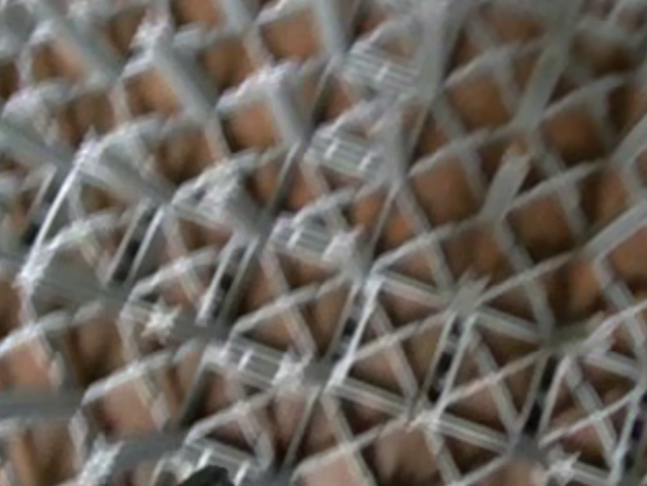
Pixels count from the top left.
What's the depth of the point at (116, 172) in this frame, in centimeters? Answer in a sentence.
The distance between the lens and the point at (116, 172) is 33.6cm.
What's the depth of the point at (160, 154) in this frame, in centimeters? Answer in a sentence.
The distance between the lens and the point at (160, 154) is 37.6cm.
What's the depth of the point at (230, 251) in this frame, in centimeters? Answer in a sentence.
The distance between the lens and the point at (230, 251) is 34.9cm.
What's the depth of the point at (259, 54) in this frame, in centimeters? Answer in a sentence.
The distance between the lens and the point at (259, 54) is 36.9cm.
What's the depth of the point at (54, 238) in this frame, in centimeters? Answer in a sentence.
The distance between the lens and the point at (54, 238) is 36.4cm.
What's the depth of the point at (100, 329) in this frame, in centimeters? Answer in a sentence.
The distance between the lens and the point at (100, 329) is 35.7cm.
